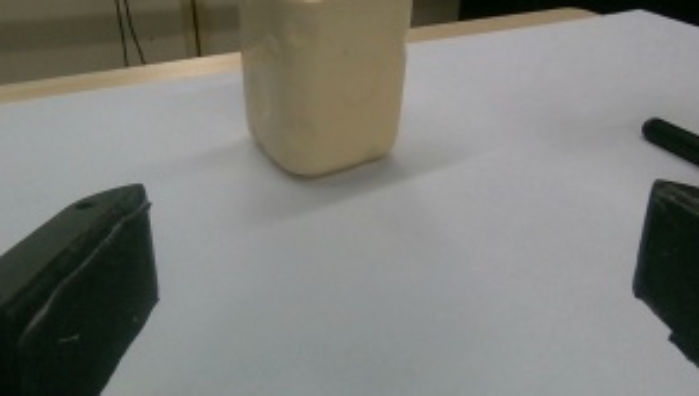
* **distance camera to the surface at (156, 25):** 138.1 centimetres
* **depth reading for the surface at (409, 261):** 25.8 centimetres
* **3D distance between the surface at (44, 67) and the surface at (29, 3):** 16.0 centimetres
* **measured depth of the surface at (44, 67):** 127.8 centimetres
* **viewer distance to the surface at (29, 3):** 119.1 centimetres
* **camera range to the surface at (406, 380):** 20.3 centimetres
